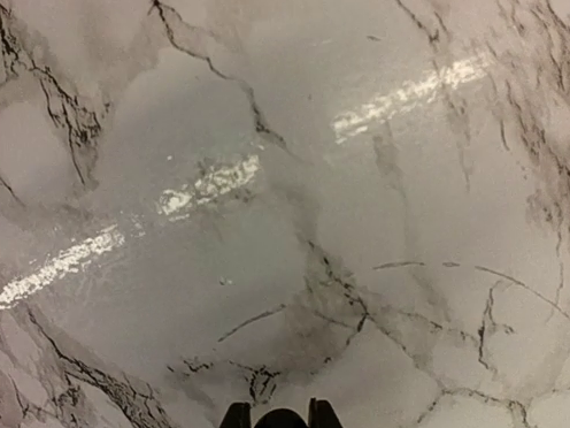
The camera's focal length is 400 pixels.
[INFO] the spot at (401, 68) camera range: 0.091 meters
[INFO] the spot at (225, 132) depth (from camera): 0.096 meters
[INFO] camera depth of the spot at (164, 328): 0.109 meters
[INFO] sensor-to-spot at (492, 387) distance: 0.111 meters
[INFO] Distance (the spot at (401, 68), the spot at (562, 352)): 0.108 meters
[INFO] depth of the spot at (562, 352): 0.108 meters
